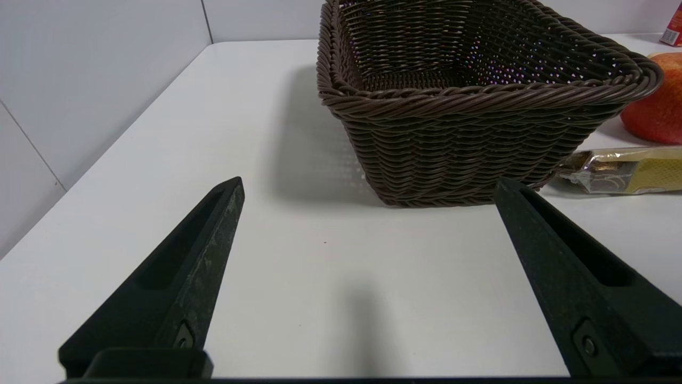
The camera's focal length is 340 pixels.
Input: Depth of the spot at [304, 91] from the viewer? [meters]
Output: approximately 0.434 m
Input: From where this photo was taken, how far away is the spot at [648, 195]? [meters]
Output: approximately 0.280 m
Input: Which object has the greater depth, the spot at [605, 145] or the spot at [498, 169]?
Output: the spot at [605, 145]
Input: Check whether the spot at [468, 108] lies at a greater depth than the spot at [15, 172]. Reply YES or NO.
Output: NO
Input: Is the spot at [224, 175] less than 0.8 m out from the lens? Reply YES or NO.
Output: YES
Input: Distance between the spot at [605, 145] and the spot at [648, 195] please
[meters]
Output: approximately 0.072 m
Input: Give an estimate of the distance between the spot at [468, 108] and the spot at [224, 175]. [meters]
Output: approximately 0.226 m
